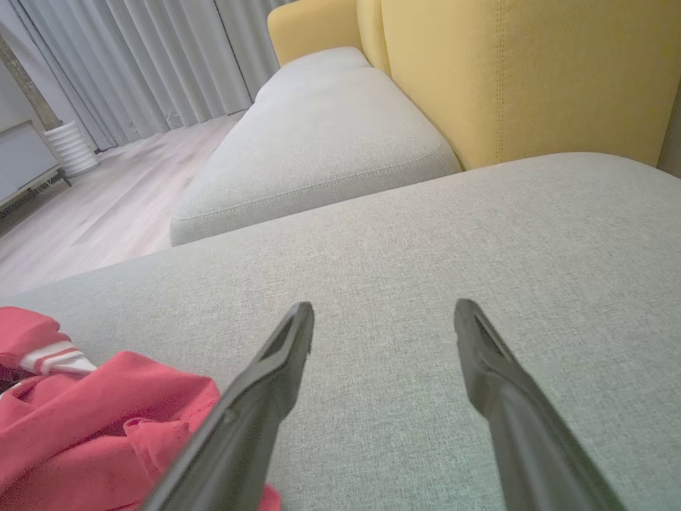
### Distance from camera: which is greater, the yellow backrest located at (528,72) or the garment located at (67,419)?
the yellow backrest

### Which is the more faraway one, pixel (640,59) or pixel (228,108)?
pixel (228,108)

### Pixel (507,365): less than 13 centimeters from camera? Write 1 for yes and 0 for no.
1

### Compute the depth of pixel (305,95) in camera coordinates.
117.4 centimeters

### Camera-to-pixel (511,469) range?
6.1 centimeters

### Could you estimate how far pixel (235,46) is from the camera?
340.8 centimeters

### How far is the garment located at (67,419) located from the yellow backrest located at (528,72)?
58.7 centimeters

